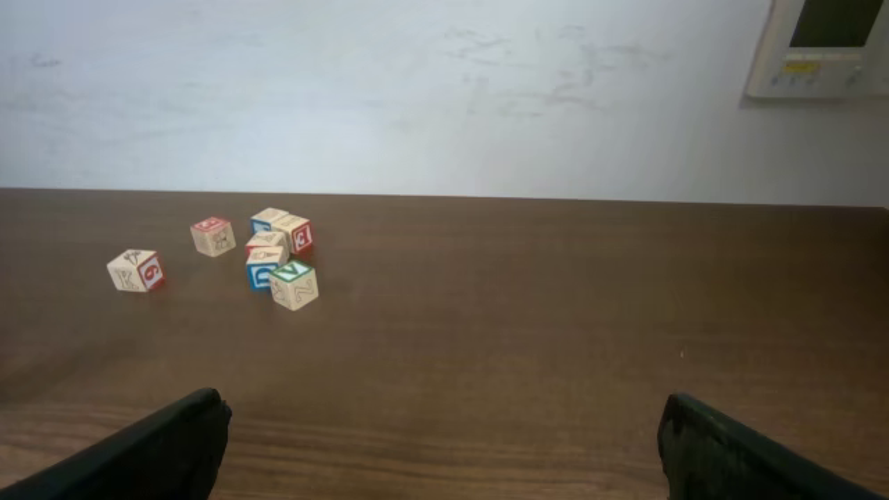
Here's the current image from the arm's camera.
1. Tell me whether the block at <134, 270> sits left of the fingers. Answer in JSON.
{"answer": true}
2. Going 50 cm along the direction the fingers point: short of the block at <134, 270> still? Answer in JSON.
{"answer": false}
